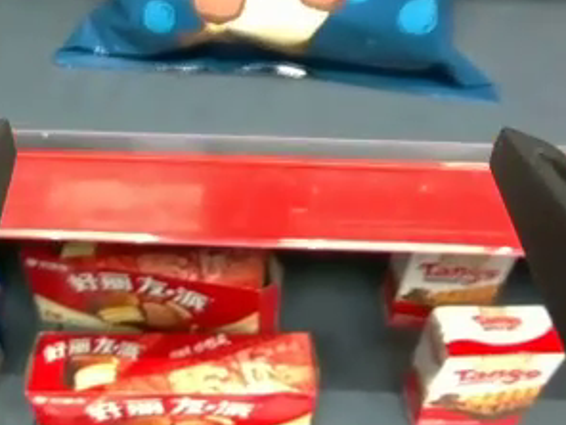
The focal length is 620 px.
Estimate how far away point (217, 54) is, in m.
0.311
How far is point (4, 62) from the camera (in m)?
0.321
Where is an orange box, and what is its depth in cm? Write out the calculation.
Pixel: (163, 391)
Opposite edges: (27, 392), (316, 392)
Span in pixels = 316 − 27 = 289 px
Physical span ≈ 24.0 cm
Depth = focal length × physical span ÷ span in pixels = 620 × 24.0 ÷ 289 = 51.5 cm
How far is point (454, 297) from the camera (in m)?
0.639
